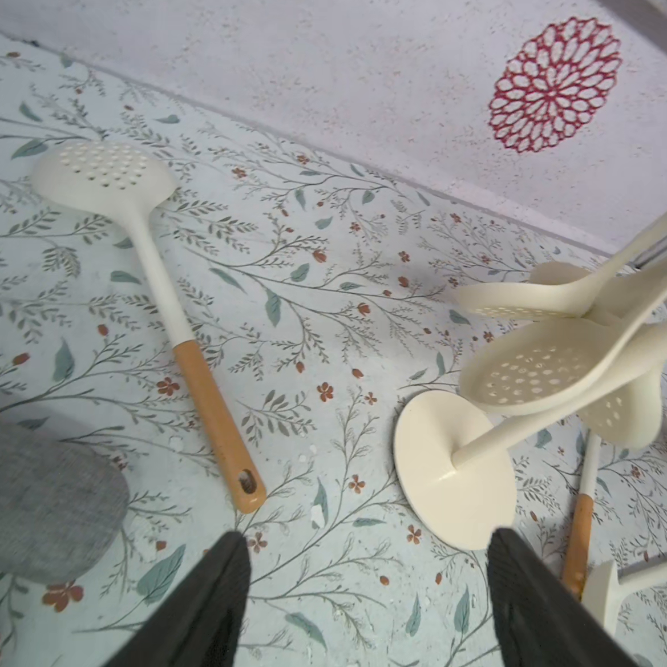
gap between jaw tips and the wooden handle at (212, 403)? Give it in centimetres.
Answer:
21.9
